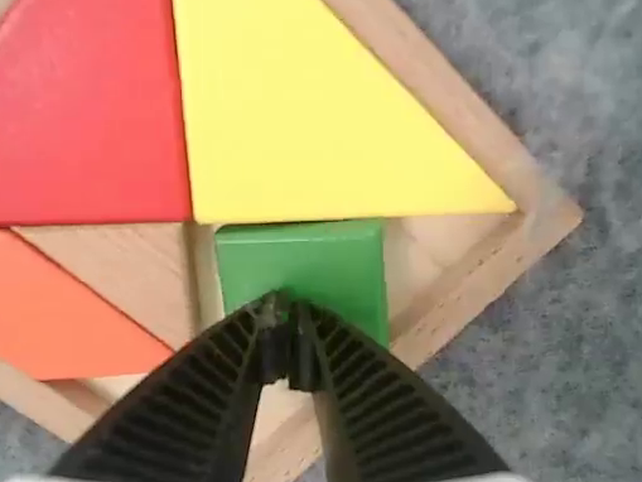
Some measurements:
Please give distance of the yellow triangle located at (299,121) from the point at (632,11). Reply in plain English.
Answer:
Straight line: 74 mm.
dist the green square located at (299,265) to the red triangle located at (58,107)? Reply in plain English.
Answer:
It's about 57 mm.
Distance of the red triangle located at (58,107) from the lens? Reply in plain English.
Answer:
Close to 109 mm.
Which is nearer to the camera, would you say: the green square located at (299,265) or the point at (289,414)? Reply in plain English.
Answer:
The green square located at (299,265) is nearer the lens.
